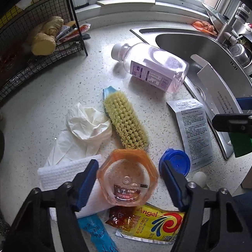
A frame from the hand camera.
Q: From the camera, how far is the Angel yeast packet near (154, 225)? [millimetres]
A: Estimated at 124 millimetres.
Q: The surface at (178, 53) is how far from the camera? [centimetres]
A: 38.3 centimetres.
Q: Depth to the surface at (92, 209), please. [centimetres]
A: 11.4 centimetres or so.
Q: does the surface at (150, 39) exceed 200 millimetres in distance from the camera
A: yes
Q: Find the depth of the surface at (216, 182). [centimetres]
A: Around 14.5 centimetres.
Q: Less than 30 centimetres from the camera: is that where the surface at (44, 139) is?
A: yes
